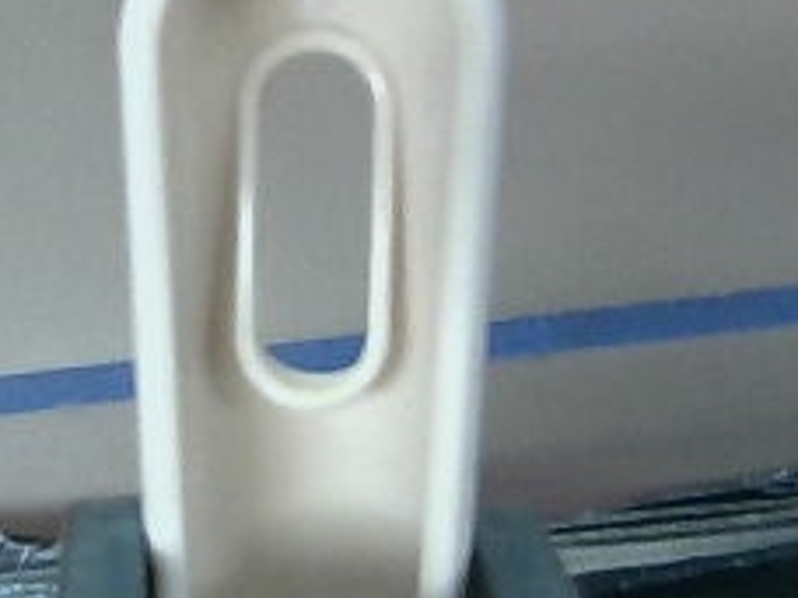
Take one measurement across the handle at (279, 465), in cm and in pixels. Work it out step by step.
Actual span ≈ 2.9 cm
Edge pixels: (141, 465), (470, 465)
Span in the image = 470 - 141 = 329 px
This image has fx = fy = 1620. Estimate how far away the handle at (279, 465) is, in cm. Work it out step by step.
Distance from the camera = focal length * actual span / span in the image = 1620 * 2.9 / 329 = 14.3 cm
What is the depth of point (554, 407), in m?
0.39
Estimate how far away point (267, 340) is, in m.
0.40
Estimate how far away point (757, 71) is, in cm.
39.3
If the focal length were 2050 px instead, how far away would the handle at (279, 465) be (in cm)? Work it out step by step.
Distance from the camera = focal length * actual span / span in the image = 2050 * 2.9 / 329 = 18.1 cm
